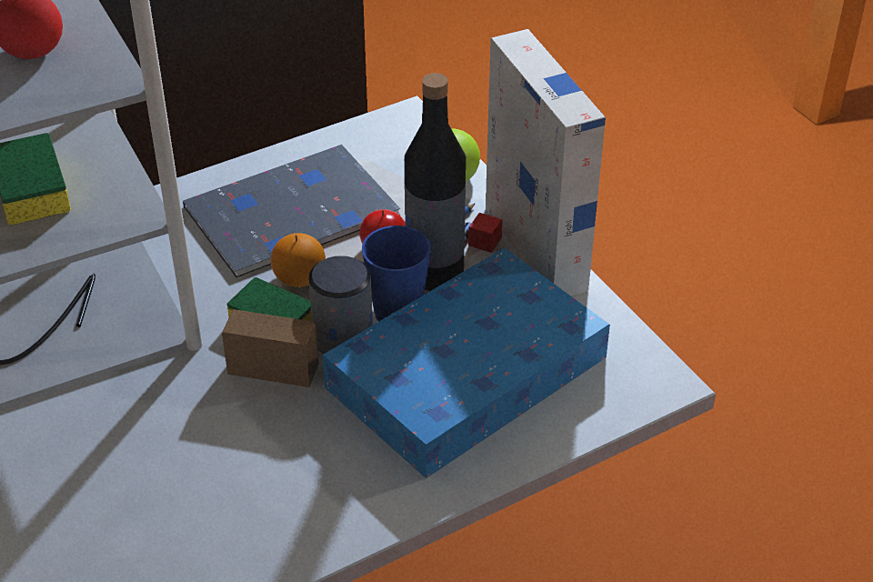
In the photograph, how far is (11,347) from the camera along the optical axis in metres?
1.775

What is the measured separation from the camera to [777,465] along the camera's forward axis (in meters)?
2.606

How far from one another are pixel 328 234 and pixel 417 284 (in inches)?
8.45

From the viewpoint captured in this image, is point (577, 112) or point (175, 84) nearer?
point (577, 112)

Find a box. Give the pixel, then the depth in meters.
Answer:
(465, 359), 1.694 meters

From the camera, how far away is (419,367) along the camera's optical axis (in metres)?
1.684

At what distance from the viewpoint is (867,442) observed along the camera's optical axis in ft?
8.680

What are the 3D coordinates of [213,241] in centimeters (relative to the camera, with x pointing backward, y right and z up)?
(-191.8, -29.6, 6.6)

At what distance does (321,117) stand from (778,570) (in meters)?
1.077

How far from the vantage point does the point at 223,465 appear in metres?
1.651

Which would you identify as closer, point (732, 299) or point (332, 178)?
point (332, 178)

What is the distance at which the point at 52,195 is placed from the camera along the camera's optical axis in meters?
1.650

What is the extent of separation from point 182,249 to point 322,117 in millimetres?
735

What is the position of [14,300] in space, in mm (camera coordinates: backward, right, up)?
(-1837, -537, -12)

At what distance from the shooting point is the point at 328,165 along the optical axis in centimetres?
203.7

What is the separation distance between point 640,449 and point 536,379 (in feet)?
3.266

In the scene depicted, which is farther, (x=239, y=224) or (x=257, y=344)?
(x=239, y=224)

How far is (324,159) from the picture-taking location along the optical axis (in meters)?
2.048
